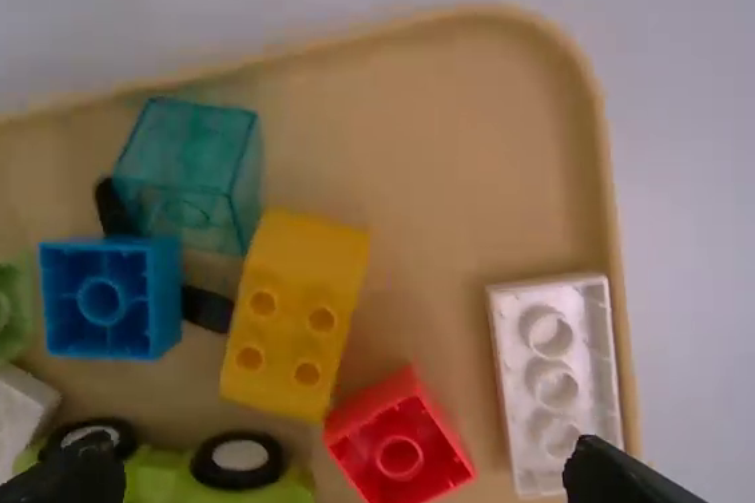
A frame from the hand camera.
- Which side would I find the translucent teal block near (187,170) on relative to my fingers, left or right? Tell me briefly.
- Pretty sure it's left.
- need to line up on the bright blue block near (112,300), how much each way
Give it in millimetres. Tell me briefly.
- Jog 64 millimetres to the left and 2 millimetres up.
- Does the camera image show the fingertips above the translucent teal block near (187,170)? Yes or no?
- No.
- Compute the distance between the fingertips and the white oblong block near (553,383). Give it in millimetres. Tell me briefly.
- That's about 84 millimetres.
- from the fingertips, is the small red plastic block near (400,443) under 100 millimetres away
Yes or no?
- yes
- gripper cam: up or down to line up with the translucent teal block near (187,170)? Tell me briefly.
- Nudge it up.
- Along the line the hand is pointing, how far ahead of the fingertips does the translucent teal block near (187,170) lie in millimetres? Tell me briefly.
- Approx. 65 millimetres.
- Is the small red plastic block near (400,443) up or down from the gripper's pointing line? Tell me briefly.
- It's down.
